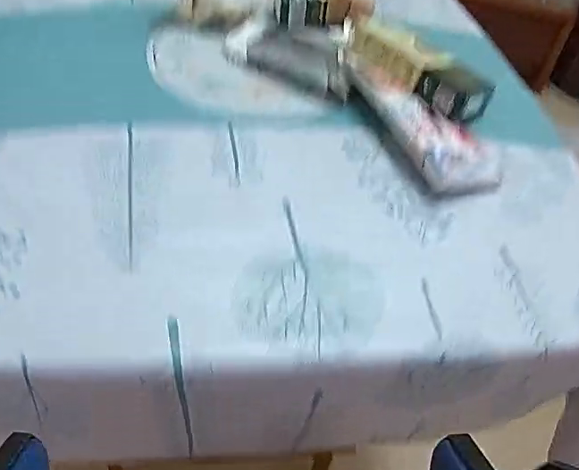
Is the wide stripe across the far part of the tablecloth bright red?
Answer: No, it's teal.
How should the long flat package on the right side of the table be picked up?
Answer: Grip it gently across its narrow sides.
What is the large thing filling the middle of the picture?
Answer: It is a table covered with a patterned tablecloth.
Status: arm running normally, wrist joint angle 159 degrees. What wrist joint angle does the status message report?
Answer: The reported wrist joint angle is 159 degrees.
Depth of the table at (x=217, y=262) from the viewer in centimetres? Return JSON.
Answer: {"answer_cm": 35.1}
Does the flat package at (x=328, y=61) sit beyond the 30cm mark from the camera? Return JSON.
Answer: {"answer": true}
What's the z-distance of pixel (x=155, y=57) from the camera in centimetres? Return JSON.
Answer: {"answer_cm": 49.9}
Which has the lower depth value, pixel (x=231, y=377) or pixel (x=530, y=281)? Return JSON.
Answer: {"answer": "pixel (x=231, y=377)"}
